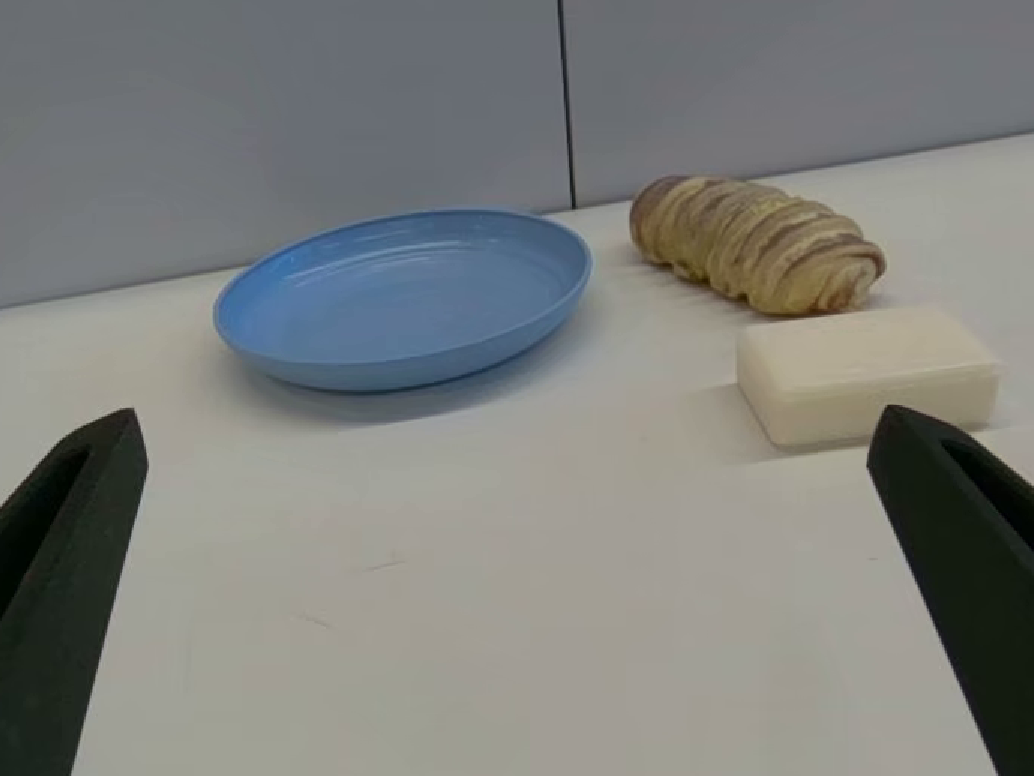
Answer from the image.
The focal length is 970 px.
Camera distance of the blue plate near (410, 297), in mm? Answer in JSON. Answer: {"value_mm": 548}
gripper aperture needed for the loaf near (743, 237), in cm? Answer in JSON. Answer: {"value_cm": 5.9}
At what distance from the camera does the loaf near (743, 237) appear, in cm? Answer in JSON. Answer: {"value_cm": 47.4}
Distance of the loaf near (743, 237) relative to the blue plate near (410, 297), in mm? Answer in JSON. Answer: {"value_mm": 183}
